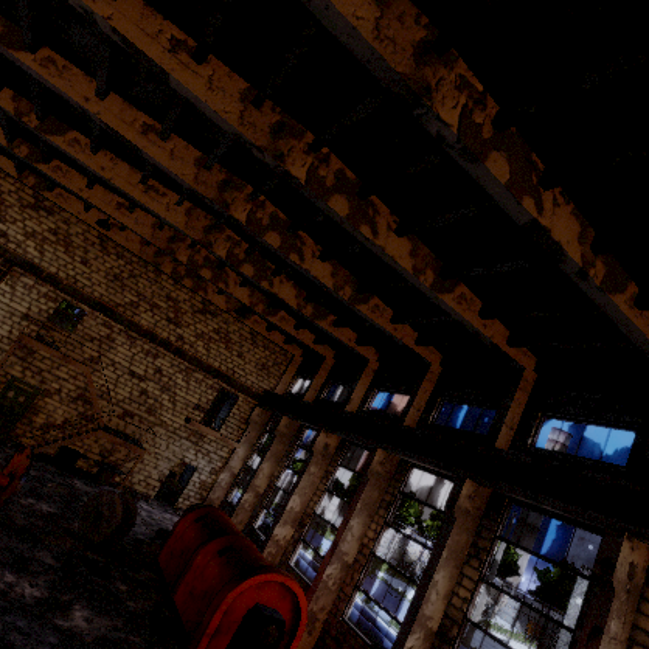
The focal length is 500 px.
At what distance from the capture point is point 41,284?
25.3 meters

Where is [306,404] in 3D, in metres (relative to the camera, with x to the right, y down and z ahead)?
(-0.70, 3.76, 23.80)

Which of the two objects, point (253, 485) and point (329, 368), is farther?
point (329, 368)

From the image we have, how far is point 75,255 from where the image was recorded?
25.9 meters

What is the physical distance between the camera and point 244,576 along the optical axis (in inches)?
488

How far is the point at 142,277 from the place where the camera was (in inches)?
1068

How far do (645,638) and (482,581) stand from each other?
4.06 m

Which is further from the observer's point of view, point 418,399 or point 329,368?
point 329,368

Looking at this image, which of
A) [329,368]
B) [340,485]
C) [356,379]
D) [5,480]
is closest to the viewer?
[5,480]

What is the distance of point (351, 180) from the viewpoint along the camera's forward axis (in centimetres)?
1171

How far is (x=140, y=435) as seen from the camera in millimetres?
26895

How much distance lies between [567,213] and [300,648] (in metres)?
14.8

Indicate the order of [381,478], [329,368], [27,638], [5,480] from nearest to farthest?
[27,638], [5,480], [381,478], [329,368]

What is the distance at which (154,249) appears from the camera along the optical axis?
27.0 meters

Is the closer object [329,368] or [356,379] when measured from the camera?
[356,379]

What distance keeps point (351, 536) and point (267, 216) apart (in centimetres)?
1067

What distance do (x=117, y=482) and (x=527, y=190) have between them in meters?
25.0

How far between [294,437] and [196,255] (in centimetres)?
993

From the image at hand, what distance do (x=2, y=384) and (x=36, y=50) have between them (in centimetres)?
1657

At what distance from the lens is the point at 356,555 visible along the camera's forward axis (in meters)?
16.5

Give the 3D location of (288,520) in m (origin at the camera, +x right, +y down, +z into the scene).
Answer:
(-1.33, 7.85, 20.32)

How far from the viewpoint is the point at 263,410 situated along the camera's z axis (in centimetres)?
2921

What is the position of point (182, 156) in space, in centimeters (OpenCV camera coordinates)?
(-390, -477, 1458)
